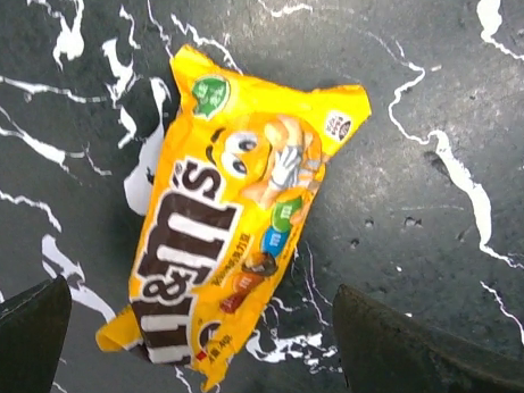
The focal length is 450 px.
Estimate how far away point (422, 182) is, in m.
0.160
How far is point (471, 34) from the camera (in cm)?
14.4
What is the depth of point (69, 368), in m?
0.195
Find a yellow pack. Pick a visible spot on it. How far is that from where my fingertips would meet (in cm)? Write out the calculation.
Where the fingertips would meet: at (198, 295), depth ≈ 14.9 cm
Yellow pack: at (249, 147), depth ≈ 13.4 cm
Ahead = object depth - fingertip depth = 13.4 - 14.9 = -1.5 cm
Right of the fingertips ≈ 1.5 cm
Down from the fingertips ≈ -4.6 cm
Distance = √(ahead² + right² + down²) = √((-1.5)² + 1.5² + (-4.6)²) = 5.1 cm
